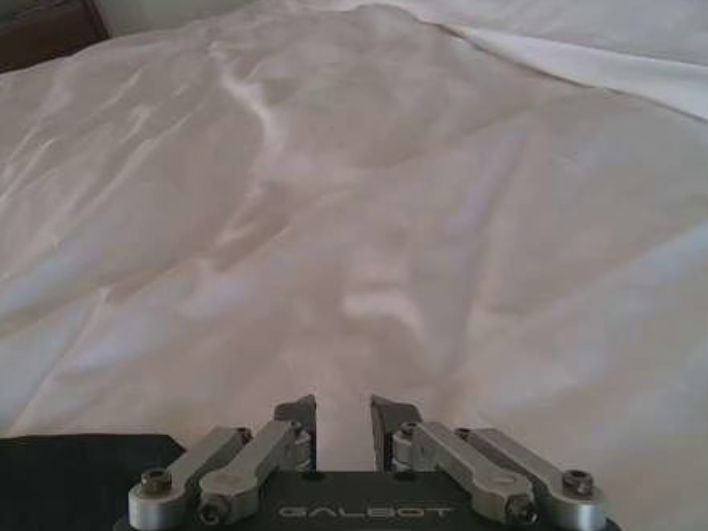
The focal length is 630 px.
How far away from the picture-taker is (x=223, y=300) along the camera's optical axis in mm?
347

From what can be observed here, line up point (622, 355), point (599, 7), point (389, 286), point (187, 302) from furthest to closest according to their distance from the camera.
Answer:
point (599, 7)
point (187, 302)
point (389, 286)
point (622, 355)

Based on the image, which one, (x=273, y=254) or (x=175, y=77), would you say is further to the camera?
(x=175, y=77)

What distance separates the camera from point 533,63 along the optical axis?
0.54 meters

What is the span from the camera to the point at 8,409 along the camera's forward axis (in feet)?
1.01

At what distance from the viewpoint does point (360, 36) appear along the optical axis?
29.15 inches

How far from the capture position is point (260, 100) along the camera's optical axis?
64.9 cm

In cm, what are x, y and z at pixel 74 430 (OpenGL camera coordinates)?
(-13.2, -7.8, -28.7)

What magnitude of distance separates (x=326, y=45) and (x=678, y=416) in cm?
63.5

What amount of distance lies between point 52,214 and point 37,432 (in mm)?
270

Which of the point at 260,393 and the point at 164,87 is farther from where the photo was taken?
the point at 164,87

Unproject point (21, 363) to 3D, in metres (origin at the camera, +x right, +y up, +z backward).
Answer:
(-0.185, -0.055, -0.337)

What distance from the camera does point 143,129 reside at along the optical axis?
666mm

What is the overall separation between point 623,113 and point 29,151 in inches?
24.51

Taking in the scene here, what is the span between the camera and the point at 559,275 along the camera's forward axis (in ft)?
0.97

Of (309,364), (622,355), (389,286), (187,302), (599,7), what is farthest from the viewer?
(599,7)

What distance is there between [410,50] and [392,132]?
0.624 ft

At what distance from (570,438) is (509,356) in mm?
47

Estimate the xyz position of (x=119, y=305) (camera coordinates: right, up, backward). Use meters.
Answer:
(-0.139, -0.024, -0.363)

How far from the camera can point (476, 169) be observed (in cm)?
38.2

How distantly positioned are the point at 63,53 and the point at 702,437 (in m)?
2.89

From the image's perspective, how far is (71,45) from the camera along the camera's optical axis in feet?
8.48

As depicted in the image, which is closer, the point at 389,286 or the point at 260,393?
the point at 260,393
